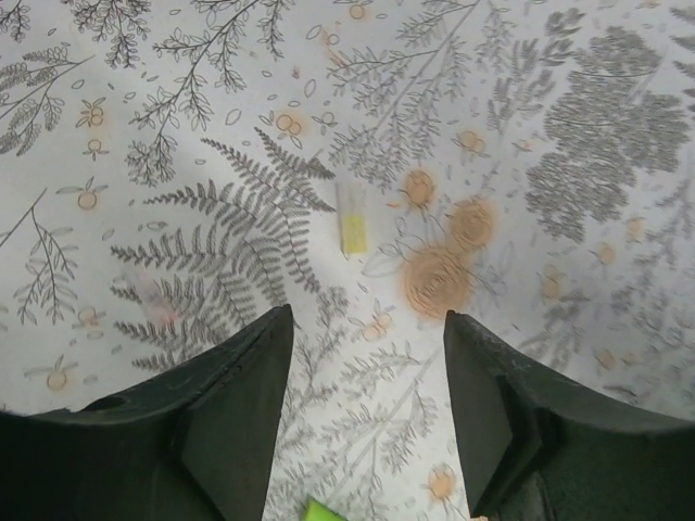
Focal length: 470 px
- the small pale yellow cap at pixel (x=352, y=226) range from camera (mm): 262
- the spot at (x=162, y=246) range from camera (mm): 242
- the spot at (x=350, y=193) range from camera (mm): 263
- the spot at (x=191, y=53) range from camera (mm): 248
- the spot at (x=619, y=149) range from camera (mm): 301
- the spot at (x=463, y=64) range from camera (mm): 279
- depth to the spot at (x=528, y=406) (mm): 72
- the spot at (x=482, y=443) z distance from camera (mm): 96
